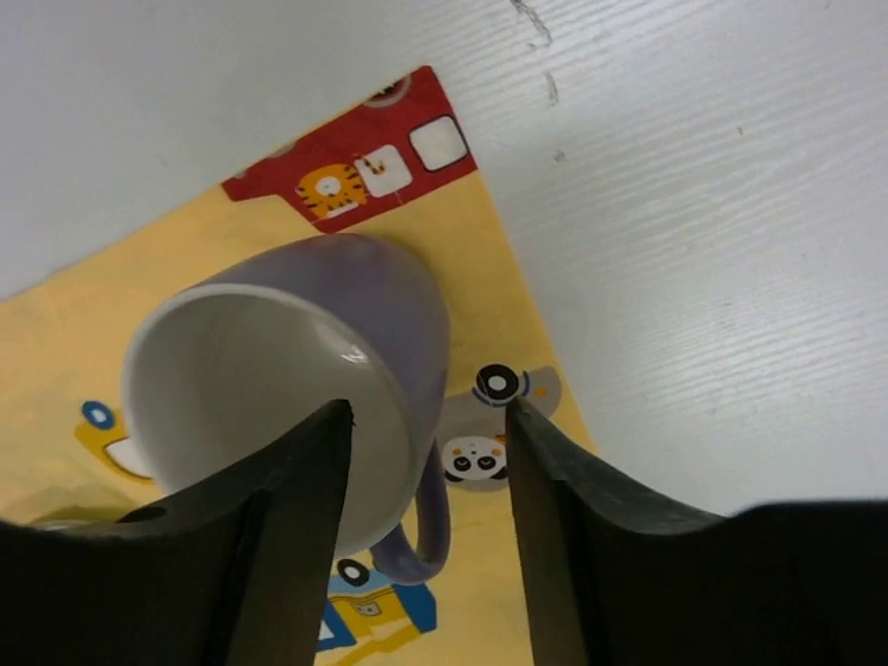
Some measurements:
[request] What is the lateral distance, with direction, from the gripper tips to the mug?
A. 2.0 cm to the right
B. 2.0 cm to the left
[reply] B. 2.0 cm to the left
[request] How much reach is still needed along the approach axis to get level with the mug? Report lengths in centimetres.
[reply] 0.6 cm
